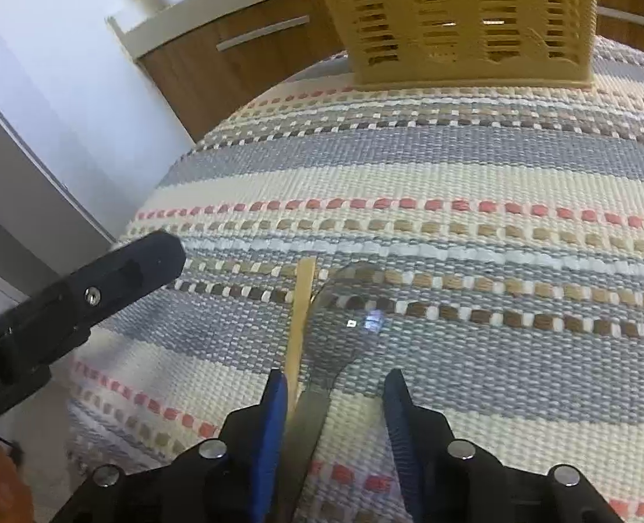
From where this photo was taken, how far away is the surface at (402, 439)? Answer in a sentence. It's roughly 0.086 meters from the lens.
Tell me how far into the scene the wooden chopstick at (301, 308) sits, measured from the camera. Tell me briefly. 0.155 meters or so.
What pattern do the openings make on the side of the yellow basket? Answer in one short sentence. The openings are narrow horizontal slots stacked in columns.
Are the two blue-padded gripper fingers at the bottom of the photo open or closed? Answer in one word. Open
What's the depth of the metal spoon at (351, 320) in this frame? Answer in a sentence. I'd estimate 0.144 meters.
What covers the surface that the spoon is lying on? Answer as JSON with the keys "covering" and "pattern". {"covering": "woven cloth", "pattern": "stripes"}
